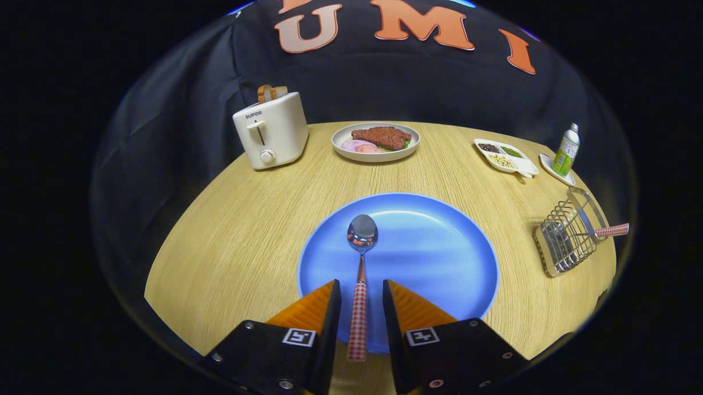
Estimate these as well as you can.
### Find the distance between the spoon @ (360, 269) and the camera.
16.6 centimetres

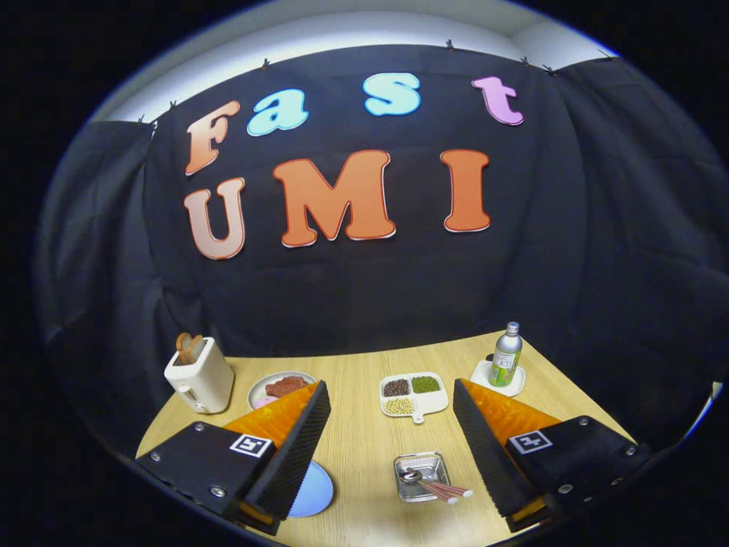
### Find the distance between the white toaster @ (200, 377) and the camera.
43.1 centimetres

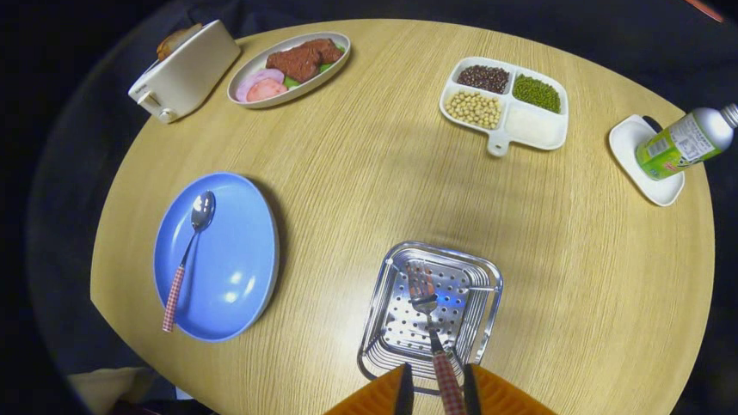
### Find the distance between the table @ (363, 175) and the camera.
29.1 centimetres

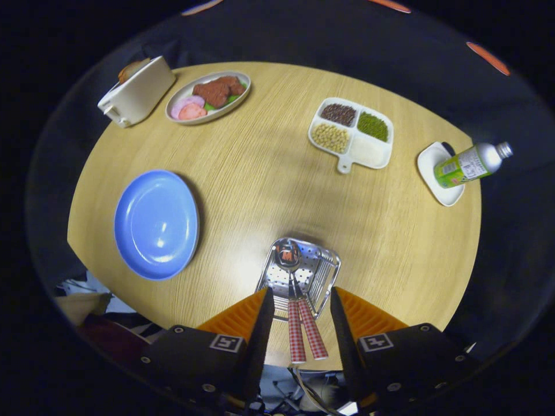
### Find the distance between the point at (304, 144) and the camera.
30.1 centimetres

